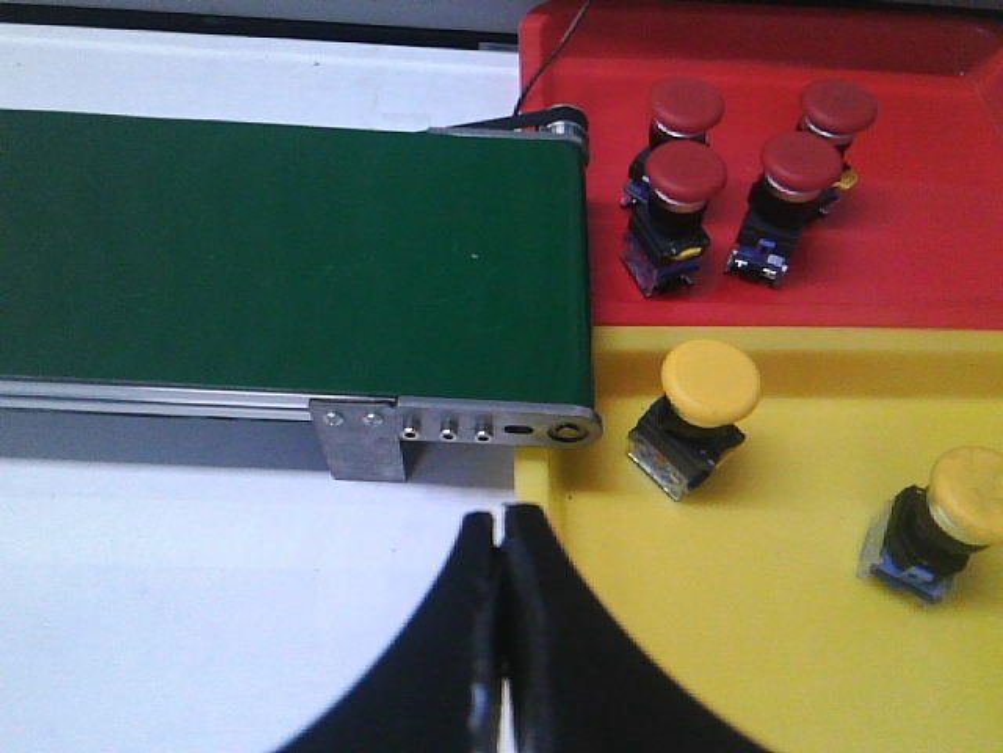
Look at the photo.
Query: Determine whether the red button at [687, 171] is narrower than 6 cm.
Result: yes
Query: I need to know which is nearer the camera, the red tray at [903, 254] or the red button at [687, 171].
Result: the red button
